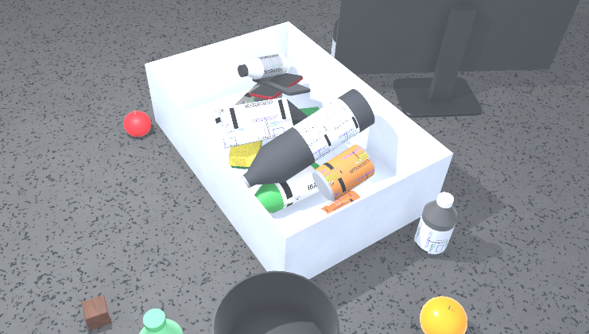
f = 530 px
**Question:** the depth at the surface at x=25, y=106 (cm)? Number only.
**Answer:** 137

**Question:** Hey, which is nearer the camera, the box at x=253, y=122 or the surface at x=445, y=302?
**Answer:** surface at x=445, y=302

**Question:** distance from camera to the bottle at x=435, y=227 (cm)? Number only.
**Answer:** 100

